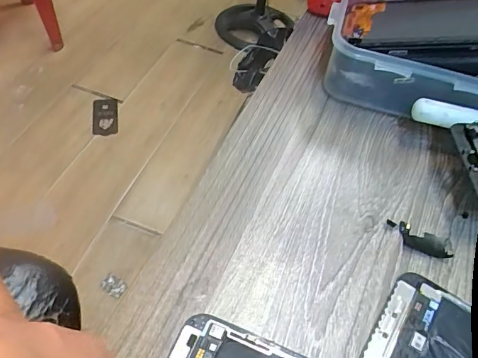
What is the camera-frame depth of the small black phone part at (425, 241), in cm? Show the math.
Opposite edges: (387, 224), (452, 249)
Actual size parallel to the image plane ≈ 4.1 cm
Size in pixels = √((452 − 387)² + (249 − 224)²) = 70 px
Focal length ≈ 420 px
Depth = focal length × actual size / size in pixels = 420 × 4.1 / 70 = 24.6 cm
